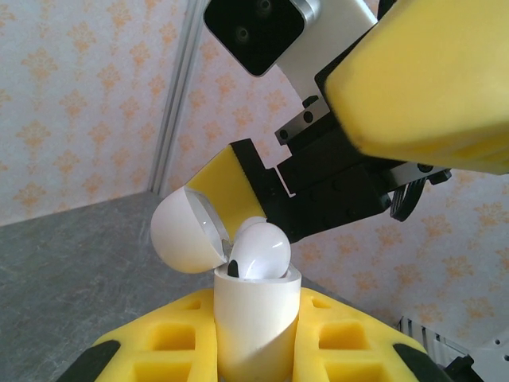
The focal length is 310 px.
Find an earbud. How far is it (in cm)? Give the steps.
Position in the image: (260, 255)
Edges: (232, 248), (289, 248)
Apparent span = 289 - 232 = 57 px
Physical span ~ 1.4 cm
Depth = focal length * physical span / apparent span = 310 * 1.4 / 57 = 7.6 cm
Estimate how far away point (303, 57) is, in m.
0.152
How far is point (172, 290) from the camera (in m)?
0.546
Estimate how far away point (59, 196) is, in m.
0.669
